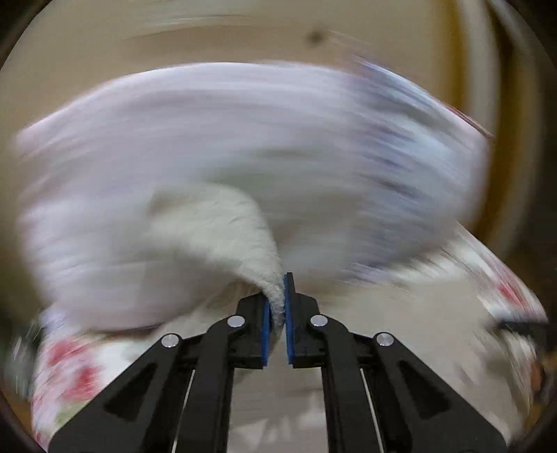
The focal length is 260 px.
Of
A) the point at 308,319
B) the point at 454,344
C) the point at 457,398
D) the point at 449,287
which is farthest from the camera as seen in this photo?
the point at 449,287

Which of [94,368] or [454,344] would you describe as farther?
[454,344]

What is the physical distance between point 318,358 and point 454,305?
17.01 inches

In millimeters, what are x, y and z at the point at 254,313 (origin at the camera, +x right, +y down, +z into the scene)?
(-10, 29, 87)

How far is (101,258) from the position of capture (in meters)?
0.206

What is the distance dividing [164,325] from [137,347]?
61 mm

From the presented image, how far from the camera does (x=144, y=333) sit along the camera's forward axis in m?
0.255

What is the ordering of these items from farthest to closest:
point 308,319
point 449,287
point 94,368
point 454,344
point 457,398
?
point 449,287
point 454,344
point 94,368
point 308,319
point 457,398

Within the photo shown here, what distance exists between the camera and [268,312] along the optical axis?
89 mm

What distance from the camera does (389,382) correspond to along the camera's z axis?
0.053m

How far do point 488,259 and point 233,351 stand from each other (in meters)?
0.683

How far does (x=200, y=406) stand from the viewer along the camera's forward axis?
0.044 metres

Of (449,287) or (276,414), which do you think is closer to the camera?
(276,414)

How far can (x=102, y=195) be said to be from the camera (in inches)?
7.41

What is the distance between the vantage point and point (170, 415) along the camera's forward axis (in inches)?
1.87

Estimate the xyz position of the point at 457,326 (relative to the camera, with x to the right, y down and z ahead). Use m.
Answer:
(0.301, 0.157, 0.316)

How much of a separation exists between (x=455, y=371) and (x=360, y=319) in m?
0.180

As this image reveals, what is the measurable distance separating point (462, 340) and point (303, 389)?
0.913 feet

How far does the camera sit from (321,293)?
35.5 centimetres

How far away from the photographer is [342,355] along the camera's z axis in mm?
63

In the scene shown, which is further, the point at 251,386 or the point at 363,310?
the point at 363,310

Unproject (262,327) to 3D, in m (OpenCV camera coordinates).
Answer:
(-0.006, 0.031, 0.080)
